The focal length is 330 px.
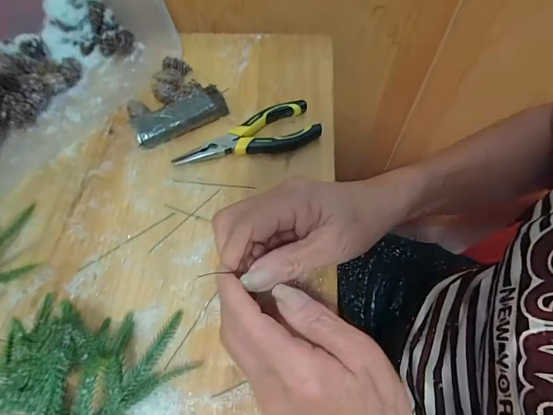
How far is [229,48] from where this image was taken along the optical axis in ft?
1.468

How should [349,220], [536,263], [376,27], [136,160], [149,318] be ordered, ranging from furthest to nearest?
[376,27] → [136,160] → [149,318] → [536,263] → [349,220]

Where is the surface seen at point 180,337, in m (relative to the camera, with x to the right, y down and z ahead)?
(-0.079, 0.107, 0.269)

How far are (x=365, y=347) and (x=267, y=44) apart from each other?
401mm

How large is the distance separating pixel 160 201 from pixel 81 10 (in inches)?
11.70

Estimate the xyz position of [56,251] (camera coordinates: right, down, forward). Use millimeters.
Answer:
(-209, 42, 311)

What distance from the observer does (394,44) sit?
0.528 meters

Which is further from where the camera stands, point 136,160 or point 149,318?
point 136,160

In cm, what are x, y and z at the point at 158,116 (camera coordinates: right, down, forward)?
(-13.0, -10.1, 36.2)

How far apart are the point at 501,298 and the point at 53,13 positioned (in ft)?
1.908

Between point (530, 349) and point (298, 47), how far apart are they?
40.3 centimetres

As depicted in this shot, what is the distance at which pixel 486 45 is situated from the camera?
51.2cm

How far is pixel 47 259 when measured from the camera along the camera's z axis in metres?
0.307

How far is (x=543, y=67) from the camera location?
21.14 inches

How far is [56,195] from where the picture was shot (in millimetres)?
340

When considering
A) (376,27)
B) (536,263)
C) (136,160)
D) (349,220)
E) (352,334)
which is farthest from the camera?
(376,27)

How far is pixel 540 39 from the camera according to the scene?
0.500m

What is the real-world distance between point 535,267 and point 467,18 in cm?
39.8

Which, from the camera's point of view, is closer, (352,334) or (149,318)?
(352,334)

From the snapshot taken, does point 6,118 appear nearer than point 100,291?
No

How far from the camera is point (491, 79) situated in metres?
0.566

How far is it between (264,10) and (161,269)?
1.320 feet

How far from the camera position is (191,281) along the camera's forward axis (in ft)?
0.956
